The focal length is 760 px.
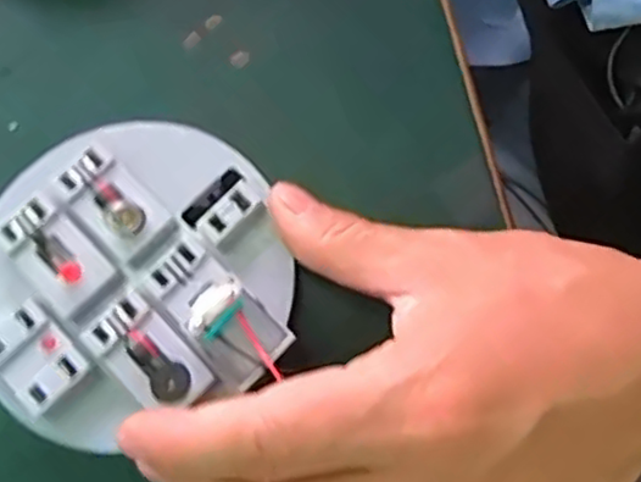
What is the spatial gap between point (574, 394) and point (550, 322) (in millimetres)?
19

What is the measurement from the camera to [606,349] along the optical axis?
202 mm

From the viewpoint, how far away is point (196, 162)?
0.260m

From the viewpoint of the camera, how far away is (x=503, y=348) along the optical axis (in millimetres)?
196

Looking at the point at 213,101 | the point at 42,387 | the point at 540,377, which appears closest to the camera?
the point at 540,377

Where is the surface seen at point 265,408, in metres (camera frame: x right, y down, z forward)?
(-0.014, 0.042, 0.203)

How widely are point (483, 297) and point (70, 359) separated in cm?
12.5

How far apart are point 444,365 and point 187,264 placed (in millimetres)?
93

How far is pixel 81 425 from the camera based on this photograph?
0.240 meters

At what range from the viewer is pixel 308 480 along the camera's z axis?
7.89 inches

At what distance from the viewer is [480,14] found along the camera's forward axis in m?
0.387

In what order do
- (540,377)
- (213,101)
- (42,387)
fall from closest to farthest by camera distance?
(540,377), (42,387), (213,101)

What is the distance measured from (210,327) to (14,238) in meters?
0.072

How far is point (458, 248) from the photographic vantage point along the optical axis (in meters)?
0.230

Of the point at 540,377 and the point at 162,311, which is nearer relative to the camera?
the point at 540,377

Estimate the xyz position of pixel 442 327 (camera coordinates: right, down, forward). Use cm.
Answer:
(3.2, 2.2, 20.1)

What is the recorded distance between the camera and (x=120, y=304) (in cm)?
24.3

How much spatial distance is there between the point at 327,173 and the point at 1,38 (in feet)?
0.443

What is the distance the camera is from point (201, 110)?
0.301 metres

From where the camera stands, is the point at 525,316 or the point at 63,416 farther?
the point at 63,416

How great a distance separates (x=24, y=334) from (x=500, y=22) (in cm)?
27.3

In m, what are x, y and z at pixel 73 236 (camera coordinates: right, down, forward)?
(-0.079, -0.002, 0.248)

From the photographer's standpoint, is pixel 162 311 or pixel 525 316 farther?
pixel 162 311
